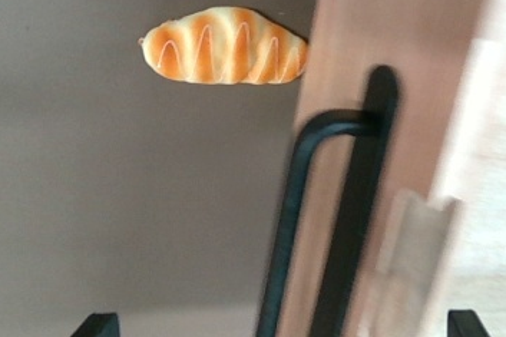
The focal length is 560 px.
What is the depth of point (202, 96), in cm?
47.1
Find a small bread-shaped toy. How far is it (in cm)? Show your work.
Pixel: (224, 45)
Endpoints: (223, 84), (225, 8)
Size in pixels = sqrt((225 - 223)^2 + (84 - 8)^2) = 76 px
Physical size: about 5.9 cm
Distance = focal length * physical size / size in pixels = 560 * 5.9 / 76 = 43.5 cm
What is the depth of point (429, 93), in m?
0.193
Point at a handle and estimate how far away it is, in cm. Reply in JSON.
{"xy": [324, 266], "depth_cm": 24.6}
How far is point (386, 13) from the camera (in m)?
0.223
